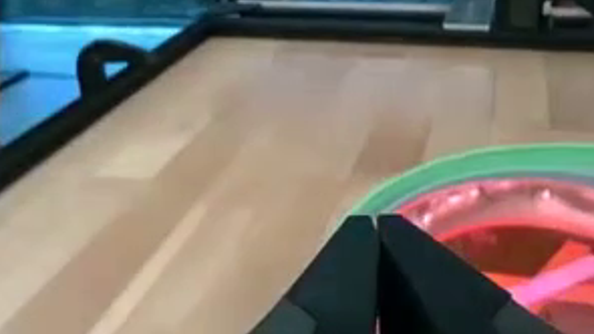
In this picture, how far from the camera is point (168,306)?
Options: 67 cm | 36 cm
36 cm
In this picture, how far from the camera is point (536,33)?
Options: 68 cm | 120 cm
68 cm
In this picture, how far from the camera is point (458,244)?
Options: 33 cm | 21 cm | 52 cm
33 cm
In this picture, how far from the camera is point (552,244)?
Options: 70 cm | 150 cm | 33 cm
33 cm
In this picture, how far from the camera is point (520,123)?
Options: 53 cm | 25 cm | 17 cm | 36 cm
53 cm
